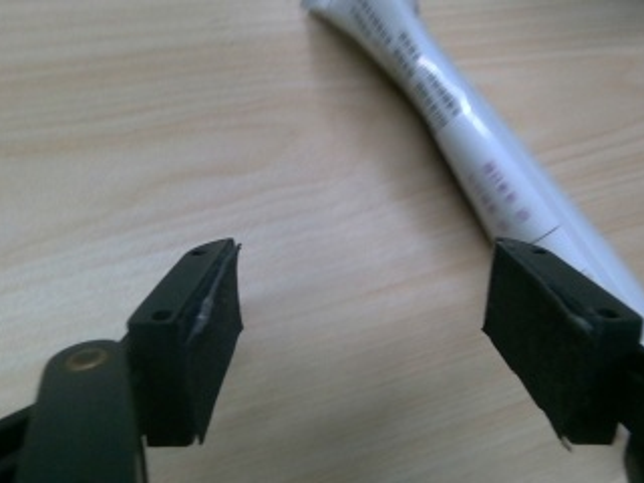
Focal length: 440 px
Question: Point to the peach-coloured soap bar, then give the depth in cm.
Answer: I'd need a view that shows the peach-coloured soap bar, and this one doesn't.

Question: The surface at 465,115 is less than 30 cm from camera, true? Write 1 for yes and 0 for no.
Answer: 1

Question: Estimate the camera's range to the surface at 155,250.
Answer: The depth is 14 cm.

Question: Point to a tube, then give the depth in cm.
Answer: 467,141, 13 cm

